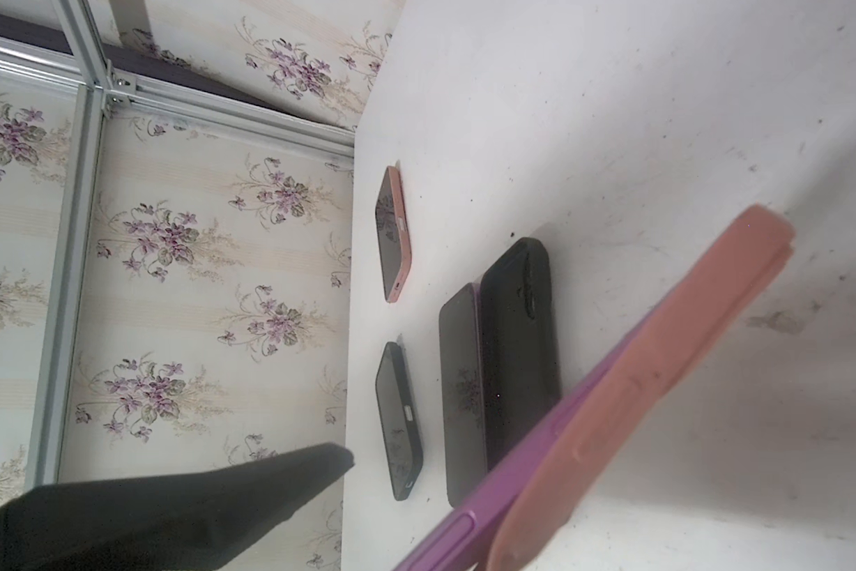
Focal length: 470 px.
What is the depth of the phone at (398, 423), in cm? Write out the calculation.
Actual span ≈ 15.2 cm
Edge pixels: (384, 346), (410, 489)
Span in pixels = √((410 − 384)² + (489 − 346)²) = 145 px
Depth = focal length × actual span ÷ span in pixels = 470 × 15.2 ÷ 145 = 49.3 cm
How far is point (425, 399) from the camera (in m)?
0.43
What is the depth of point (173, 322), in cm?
73.0
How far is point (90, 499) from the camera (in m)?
0.13
